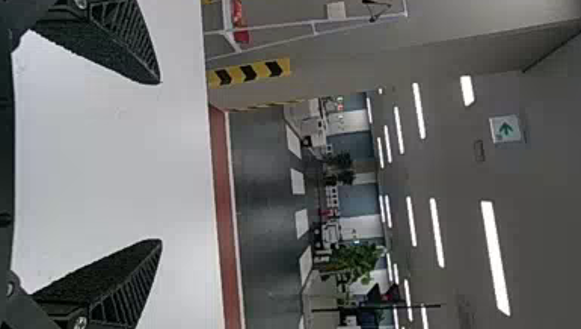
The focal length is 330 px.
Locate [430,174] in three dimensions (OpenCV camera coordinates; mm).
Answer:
(2632, 183, 6157)

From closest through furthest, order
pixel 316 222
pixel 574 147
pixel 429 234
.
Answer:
1. pixel 574 147
2. pixel 429 234
3. pixel 316 222

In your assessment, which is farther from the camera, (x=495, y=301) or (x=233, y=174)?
(x=495, y=301)

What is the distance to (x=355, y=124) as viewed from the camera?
33.784 feet

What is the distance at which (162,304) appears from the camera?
47.6 cm

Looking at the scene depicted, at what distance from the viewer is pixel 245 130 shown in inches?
155.94

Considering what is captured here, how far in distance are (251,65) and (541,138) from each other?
2.397 metres

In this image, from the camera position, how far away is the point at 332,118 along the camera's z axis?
1032.0cm

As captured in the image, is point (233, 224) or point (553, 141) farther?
point (233, 224)

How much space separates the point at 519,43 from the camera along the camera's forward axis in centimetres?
221.7

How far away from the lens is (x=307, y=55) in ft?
7.373

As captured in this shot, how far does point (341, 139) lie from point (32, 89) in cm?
1084.2

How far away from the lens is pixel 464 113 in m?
4.189

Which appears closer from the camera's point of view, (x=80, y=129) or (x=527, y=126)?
(x=80, y=129)

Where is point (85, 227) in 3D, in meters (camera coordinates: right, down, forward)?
(-0.222, 0.068, 0.351)

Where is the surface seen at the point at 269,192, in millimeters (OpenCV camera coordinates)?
(-314, 409, 4823)

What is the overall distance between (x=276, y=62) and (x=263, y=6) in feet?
1.450

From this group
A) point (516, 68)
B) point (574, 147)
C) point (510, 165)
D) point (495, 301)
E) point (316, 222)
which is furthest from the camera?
point (316, 222)

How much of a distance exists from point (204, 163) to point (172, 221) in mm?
172

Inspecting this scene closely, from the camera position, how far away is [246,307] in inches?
129.50

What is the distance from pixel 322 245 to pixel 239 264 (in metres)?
6.659

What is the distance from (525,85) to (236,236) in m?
2.926

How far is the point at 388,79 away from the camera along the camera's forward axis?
8.813 feet
